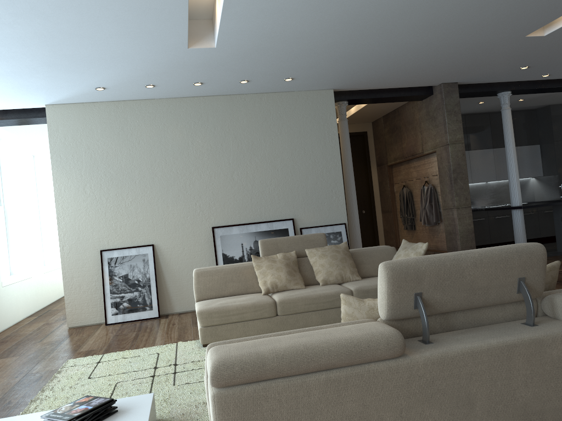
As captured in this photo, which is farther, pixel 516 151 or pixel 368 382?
pixel 516 151

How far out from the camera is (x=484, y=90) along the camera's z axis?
318 inches

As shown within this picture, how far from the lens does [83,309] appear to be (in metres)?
6.49

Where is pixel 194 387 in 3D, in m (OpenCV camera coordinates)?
(-0.63, 1.28, 3.51)

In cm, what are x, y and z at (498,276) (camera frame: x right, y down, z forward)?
(96, 29, 215)

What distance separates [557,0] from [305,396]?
4804 millimetres

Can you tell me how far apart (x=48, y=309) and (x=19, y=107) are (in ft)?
12.2

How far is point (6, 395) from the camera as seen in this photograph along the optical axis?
3.85 metres

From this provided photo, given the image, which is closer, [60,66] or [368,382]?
[368,382]

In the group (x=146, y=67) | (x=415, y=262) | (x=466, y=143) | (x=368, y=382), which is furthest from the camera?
(x=466, y=143)

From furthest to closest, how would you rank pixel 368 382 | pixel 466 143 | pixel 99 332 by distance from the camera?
1. pixel 466 143
2. pixel 99 332
3. pixel 368 382

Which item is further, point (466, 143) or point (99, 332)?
point (466, 143)

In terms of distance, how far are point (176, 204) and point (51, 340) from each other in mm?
2285

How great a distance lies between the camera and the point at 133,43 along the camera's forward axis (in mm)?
4689

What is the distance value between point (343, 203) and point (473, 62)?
8.62 ft

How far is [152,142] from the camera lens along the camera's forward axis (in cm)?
674

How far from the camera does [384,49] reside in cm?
568

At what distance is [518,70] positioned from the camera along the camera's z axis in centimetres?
736

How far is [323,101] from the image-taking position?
285 inches

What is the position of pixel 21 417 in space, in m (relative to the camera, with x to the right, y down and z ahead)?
(-1.50, 1.20, 2.81)

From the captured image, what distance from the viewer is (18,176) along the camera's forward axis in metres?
8.29

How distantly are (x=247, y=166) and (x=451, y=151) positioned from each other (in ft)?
10.6

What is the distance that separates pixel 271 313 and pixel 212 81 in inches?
124
